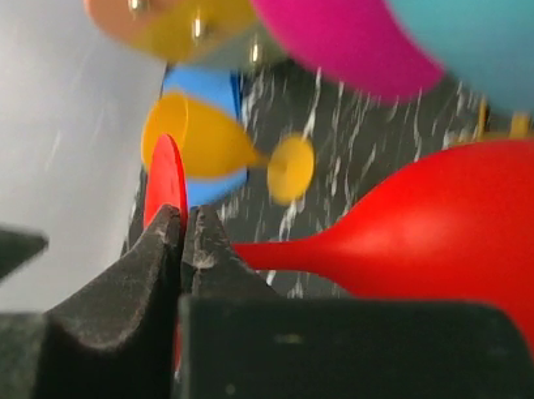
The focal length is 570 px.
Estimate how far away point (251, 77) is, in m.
0.735
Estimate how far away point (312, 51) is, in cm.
27.2
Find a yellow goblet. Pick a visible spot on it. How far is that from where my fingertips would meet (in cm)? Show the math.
Where the fingertips would meet: at (185, 215), depth ≈ 14.9 cm
Yellow goblet: at (219, 151), depth ≈ 54.1 cm
Ahead = object depth - fingertip depth = 54.1 - 14.9 = 39.2 cm
Right of the fingertips ≈ 1.3 cm
Down from the fingertips ≈ -1.4 cm
Distance = sqrt(ahead^2 + right^2 + down^2) = sqrt(39.2^2 + 1.3^2 + (-1.4)^2) = 39.2 cm
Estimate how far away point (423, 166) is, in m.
0.181
